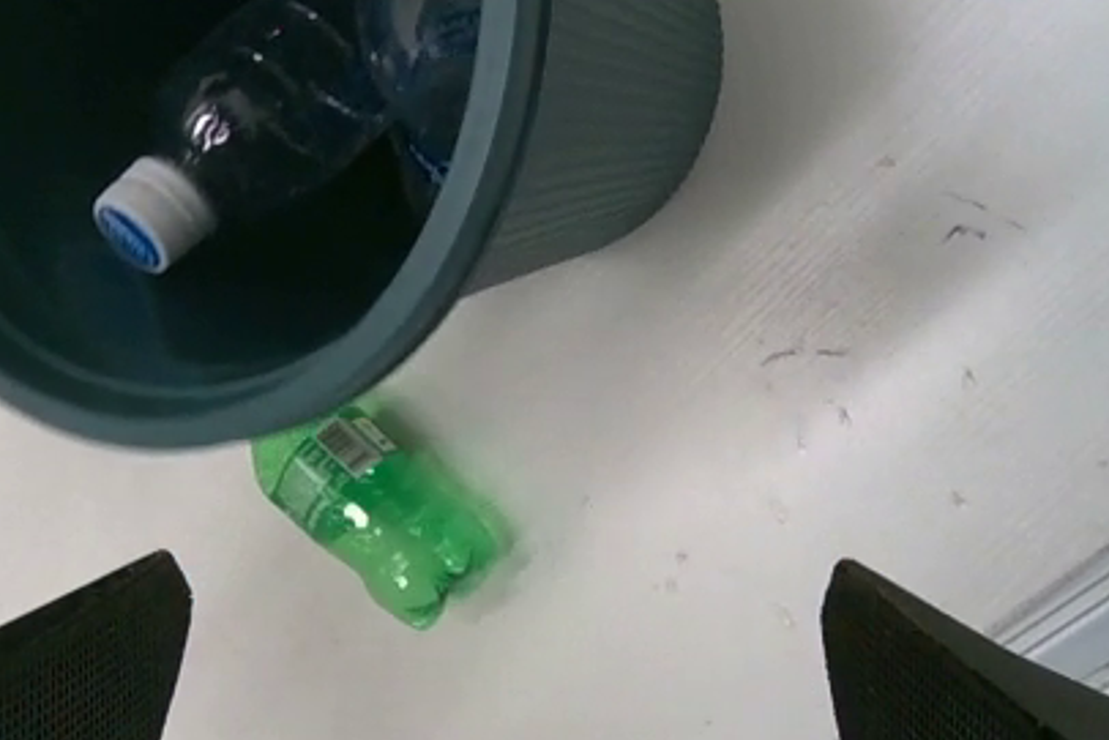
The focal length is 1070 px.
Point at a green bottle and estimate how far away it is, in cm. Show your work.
Position in the image: (375, 511)
Endpoints: (328, 553), (422, 454)
Size in the image = sqrt((422 - 328)^2 + (553 - 454)^2) = 137 px
Real size ≈ 6.5 cm
Depth = focal length * real size / size in the image = 1070 * 6.5 / 137 = 50.8 cm
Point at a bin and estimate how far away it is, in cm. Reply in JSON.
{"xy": [602, 45], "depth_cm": 28.4}
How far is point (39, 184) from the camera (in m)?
0.341
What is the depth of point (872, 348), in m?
0.432
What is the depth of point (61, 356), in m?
0.303
